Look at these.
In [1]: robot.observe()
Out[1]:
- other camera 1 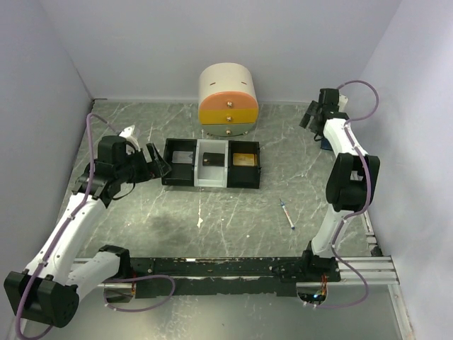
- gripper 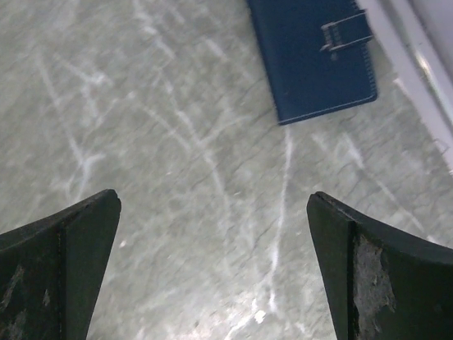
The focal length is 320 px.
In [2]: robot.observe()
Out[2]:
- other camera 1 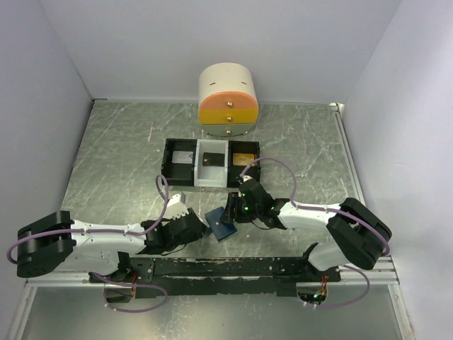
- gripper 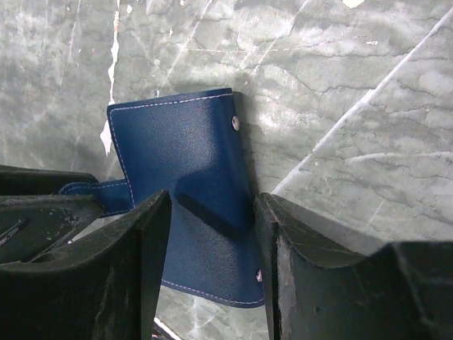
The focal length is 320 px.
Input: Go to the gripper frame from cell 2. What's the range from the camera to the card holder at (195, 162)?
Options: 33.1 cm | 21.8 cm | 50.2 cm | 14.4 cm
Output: 14.4 cm
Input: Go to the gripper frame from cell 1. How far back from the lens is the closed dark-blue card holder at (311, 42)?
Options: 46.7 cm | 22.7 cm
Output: 22.7 cm
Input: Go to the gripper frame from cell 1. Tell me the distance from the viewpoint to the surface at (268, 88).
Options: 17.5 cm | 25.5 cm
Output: 25.5 cm
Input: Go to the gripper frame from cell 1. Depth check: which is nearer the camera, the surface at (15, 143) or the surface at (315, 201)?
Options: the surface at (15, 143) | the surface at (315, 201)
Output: the surface at (315, 201)
